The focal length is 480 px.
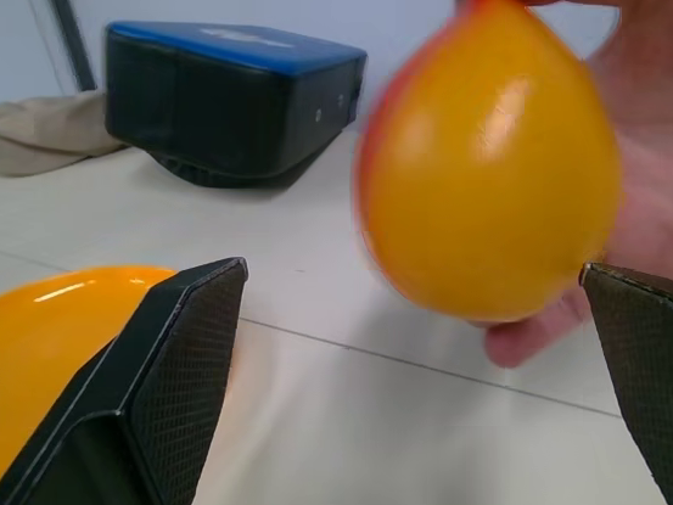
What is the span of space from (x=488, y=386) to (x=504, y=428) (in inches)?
1.14

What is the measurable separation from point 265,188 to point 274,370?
278mm

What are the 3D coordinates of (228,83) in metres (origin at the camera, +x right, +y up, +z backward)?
(-0.095, 0.148, -0.420)

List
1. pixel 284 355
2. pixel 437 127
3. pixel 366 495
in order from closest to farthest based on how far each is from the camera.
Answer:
pixel 437 127
pixel 366 495
pixel 284 355

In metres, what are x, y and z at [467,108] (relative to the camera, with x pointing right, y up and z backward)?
(0.027, 0.029, -0.097)

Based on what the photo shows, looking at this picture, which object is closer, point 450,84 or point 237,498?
point 450,84

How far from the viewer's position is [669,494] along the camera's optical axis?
7.3 cm

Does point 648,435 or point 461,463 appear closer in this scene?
point 648,435

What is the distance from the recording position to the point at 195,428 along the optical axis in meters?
0.07

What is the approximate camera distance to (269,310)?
34.0 centimetres

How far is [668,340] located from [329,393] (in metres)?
0.22

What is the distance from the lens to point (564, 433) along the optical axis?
0.24 m

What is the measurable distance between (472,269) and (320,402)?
188 millimetres

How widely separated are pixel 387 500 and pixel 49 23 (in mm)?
1001

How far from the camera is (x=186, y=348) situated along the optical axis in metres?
0.07

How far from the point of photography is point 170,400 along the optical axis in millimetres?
67

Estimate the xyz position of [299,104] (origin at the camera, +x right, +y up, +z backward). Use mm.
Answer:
(-35, 143, -461)

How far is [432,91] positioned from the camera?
10.0cm

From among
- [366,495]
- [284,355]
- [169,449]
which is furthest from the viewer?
[284,355]

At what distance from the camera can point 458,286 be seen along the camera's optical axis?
10.5 cm

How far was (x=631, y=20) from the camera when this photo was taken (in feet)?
0.38

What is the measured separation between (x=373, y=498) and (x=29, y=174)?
59.0 cm

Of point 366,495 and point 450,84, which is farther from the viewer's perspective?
point 366,495
